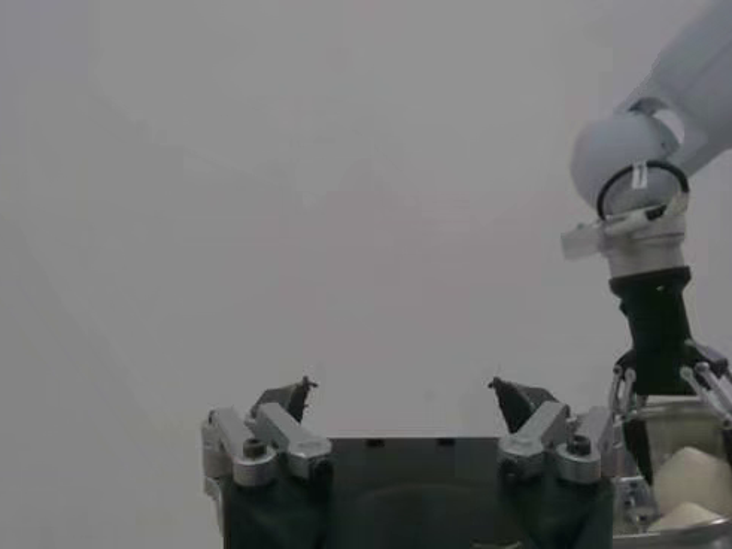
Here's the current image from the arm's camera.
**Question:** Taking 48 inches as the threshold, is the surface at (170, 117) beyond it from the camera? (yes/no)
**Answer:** No.

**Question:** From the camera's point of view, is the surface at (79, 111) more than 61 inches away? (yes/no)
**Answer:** No.

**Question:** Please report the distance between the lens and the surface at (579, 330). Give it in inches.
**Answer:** 28.6

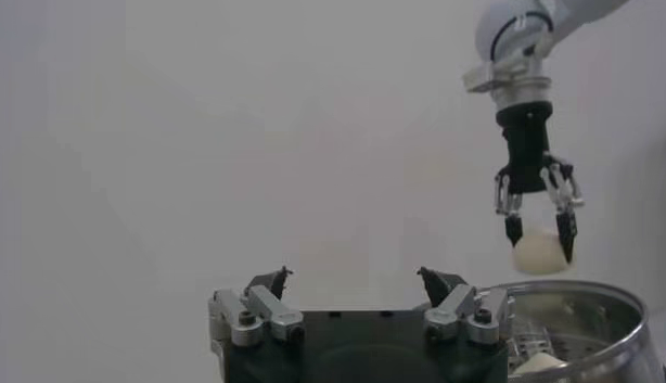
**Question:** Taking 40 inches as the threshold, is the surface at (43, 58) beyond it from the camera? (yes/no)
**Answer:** No.

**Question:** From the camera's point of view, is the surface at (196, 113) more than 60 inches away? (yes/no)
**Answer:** No.

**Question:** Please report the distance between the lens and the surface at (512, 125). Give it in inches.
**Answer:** 17.5

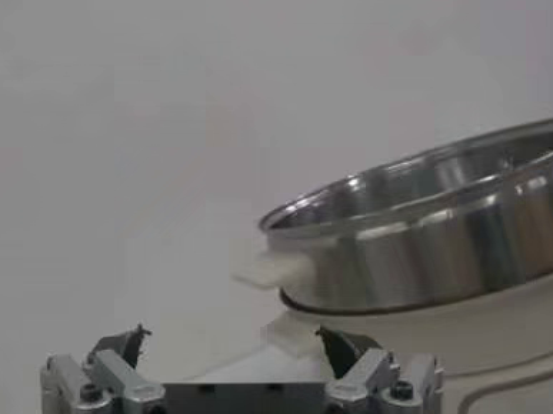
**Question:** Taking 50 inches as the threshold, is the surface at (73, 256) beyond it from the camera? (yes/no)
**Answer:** No.

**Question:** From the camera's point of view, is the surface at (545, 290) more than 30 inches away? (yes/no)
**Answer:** No.

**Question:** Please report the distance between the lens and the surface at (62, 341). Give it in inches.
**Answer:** 25.0

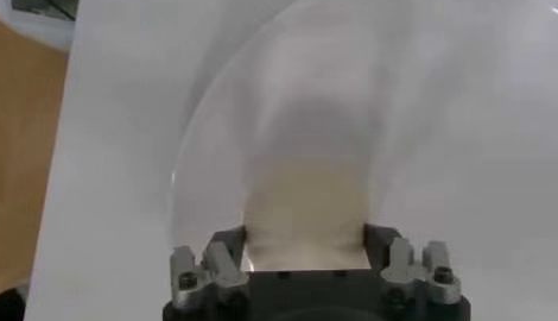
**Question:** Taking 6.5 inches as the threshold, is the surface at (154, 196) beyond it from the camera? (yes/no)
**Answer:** Yes.

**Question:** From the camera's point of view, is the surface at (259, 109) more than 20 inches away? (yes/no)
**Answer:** No.

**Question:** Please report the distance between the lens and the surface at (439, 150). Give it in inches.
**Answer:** 9.6

